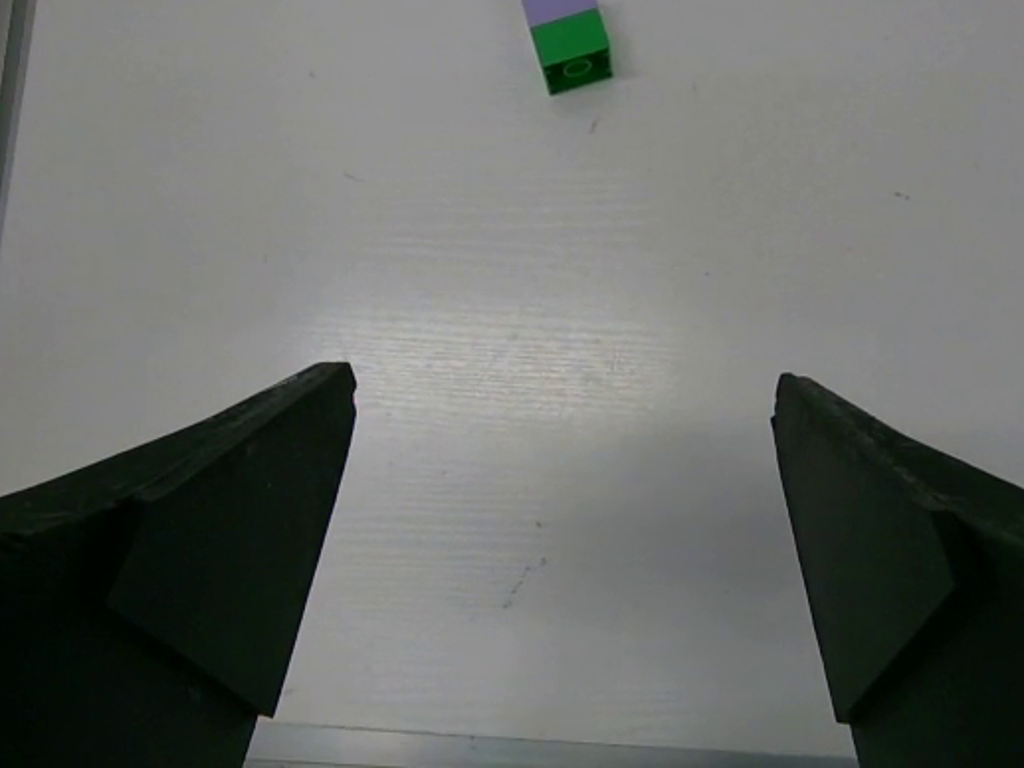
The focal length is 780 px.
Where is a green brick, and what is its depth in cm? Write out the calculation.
Location: (575, 56)
Endpoints: (539, 61), (607, 41)
Apparent size = sqrt((607 - 539)**2 + (61 - 41)**2) = 71 px
Physical size ~ 3.1 cm
Distance = focal length * physical size / apparent size = 780 * 3.1 / 71 = 34.1 cm
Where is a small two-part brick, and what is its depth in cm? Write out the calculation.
Location: (561, 6)
Endpoints: (532, 41), (603, 20)
Apparent size = sqrt((603 - 532)**2 + (41 - 20)**2) = 74 px
Physical size ~ 3.2 cm
Distance = focal length * physical size / apparent size = 780 * 3.2 / 74 = 33.7 cm
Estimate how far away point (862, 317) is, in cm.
34.3
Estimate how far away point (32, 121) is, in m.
0.38
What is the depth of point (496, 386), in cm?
34.9
